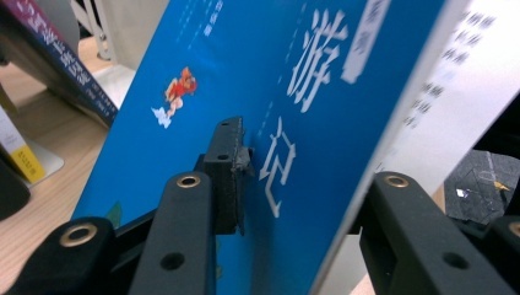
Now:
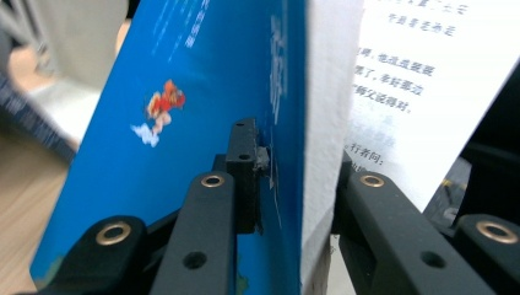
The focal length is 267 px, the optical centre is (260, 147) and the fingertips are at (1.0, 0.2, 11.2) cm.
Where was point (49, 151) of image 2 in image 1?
[107, 120]
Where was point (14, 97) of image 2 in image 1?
[83, 71]
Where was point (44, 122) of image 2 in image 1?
[104, 94]
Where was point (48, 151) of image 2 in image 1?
[106, 119]
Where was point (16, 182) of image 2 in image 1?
[80, 147]
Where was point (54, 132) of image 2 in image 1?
[111, 103]
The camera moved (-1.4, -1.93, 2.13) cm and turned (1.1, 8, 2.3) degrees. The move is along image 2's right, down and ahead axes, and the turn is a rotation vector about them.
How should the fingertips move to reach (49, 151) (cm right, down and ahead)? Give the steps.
Same point in image 1: (107, 120)
Lens distortion: small
Without the rotation = (107, 120) rotated by (-1.1, -8, -2.3) degrees = (52, 130)
Parallax in y = 130 - 151 = -21 px
Pixels from centre = 130 - 147 = -17 px
Depth = (focal length × move down - pixels from centre × move ahead) / parallax = (267 × (-1.93) - (-17) × 2.13) / (-21) = (-515.31 - (-36.21)) / (-21) = -479.1 / (-21) = 22.8 cm
Right of the camera ≈ -18.2 cm
Down from the camera ≈ 0.4 cm
Offset = (right, down, depth) - fingertips = (-18.2, 0.4, 22.8) - (1.0, 0.2, 11.2) = (-19.2, 0.2, 11.6) cm
Is that point where the fingertips would close? no
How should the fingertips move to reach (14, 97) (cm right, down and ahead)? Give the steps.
Same point in image 1: (83, 71)
Lens distortion: small
Without the rotation = (83, 71) rotated by (-1.1, -8, -2.3) degrees = (21, 77)
Parallax in y = 77 - 97 = -20 px
Pixels from centre = 77 - 147 = -70 px
Depth = (focal length × move down - pixels from centre × move ahead) / parallax = (267 × (-1.93) - (-70) × 2.13) / (-20) = (-515.31 - (-149.1)) / (-20) = -366.21 / (-20) = 18.3 cm
Right of the camera ≈ -17.0 cm
Down from the camera ≈ -3.5 cm
Offset = (right, down, depth) - fingertips = (-17.0, -3.5, 18.3) - (1.0, 0.2, 11.2) = (-18.0, -3.7, 7.1) cm
Is that point where the fingertips would close? no
